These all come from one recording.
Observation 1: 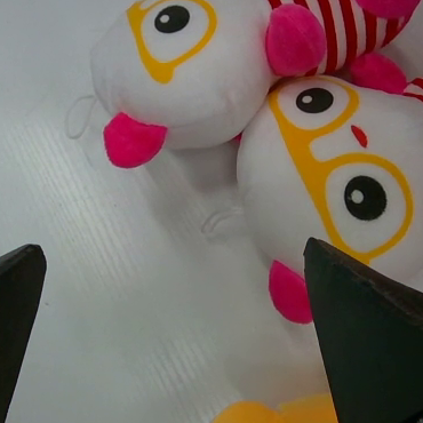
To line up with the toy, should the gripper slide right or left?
Right.

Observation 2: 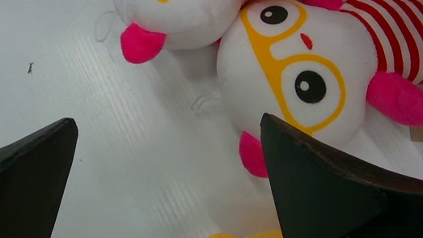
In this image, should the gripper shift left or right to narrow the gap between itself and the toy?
Right.

